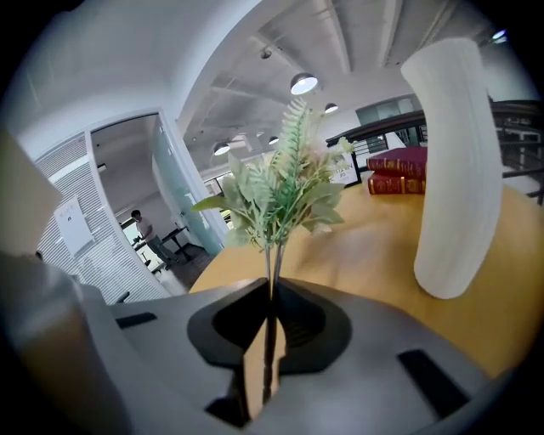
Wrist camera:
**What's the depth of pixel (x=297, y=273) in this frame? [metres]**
0.23

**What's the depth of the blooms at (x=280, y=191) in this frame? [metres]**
0.11

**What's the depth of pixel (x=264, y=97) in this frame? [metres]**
3.19

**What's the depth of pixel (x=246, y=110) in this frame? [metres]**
3.55

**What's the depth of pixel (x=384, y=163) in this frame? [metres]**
0.30

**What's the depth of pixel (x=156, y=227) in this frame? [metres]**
2.72

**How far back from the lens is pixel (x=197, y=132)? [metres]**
3.33

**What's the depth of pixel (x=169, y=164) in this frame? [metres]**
1.37

